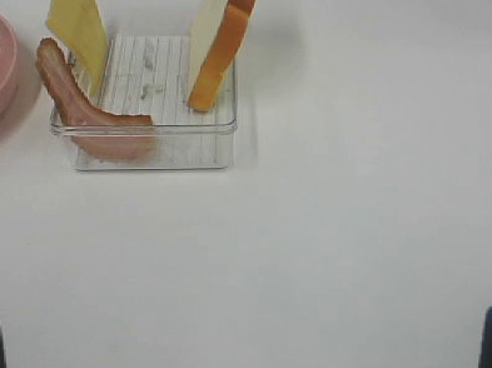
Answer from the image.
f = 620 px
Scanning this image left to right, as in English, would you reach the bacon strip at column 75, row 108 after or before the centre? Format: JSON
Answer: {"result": "before"}
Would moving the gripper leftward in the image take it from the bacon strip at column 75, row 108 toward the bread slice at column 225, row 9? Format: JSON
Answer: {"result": "no"}
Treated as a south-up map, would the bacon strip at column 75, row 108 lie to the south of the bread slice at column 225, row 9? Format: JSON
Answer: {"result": "no"}
